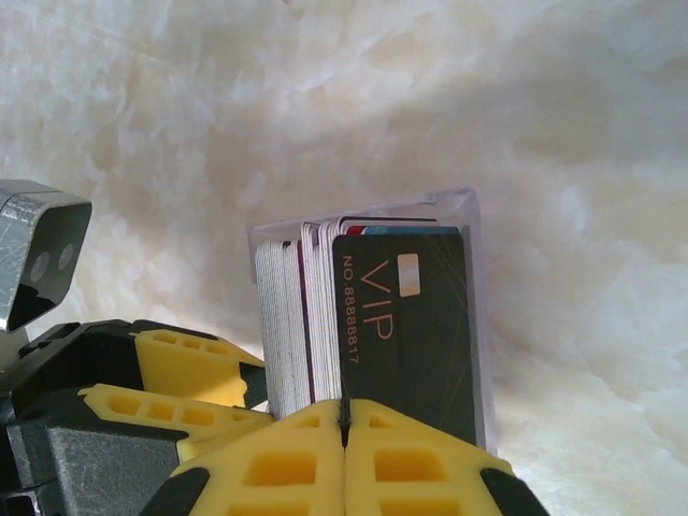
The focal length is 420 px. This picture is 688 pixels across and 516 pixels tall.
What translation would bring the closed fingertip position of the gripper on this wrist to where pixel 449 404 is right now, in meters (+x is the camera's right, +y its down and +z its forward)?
(0.031, 0.007, 0.031)

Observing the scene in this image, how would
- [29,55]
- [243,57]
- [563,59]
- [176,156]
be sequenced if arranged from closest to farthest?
1. [563,59]
2. [243,57]
3. [176,156]
4. [29,55]

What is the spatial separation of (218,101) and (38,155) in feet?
0.767

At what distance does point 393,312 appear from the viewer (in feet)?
0.377

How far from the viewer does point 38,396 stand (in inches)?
5.46

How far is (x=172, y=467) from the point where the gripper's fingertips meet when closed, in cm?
6.2

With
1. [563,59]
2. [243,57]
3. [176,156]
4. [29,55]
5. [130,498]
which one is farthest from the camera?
[29,55]

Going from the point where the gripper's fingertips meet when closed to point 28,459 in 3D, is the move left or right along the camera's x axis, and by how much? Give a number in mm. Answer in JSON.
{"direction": "left", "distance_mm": 90}

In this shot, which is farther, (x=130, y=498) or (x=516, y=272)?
(x=516, y=272)

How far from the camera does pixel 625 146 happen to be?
0.467 feet

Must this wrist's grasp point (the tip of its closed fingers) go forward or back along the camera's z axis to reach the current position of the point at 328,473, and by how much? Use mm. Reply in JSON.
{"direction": "back", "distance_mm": 31}

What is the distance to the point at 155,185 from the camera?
0.923ft

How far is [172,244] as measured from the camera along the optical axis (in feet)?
0.903

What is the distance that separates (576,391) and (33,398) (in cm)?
18.8

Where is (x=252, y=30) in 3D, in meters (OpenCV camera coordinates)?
(-0.050, -0.126, 0.228)

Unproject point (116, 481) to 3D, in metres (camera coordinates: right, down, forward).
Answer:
(-0.065, 0.062, 0.119)

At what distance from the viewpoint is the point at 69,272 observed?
0.519 ft

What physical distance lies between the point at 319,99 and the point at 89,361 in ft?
0.520

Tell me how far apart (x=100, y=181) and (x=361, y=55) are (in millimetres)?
231

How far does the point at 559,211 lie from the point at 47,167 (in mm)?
399

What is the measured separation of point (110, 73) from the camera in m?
0.303

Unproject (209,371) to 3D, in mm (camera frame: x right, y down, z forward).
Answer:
(-60, 48, 187)

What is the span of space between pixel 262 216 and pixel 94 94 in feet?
0.642

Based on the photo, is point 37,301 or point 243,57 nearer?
point 37,301

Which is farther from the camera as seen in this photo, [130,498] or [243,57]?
[243,57]

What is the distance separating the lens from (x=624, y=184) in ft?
0.470

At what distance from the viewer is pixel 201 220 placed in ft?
0.850
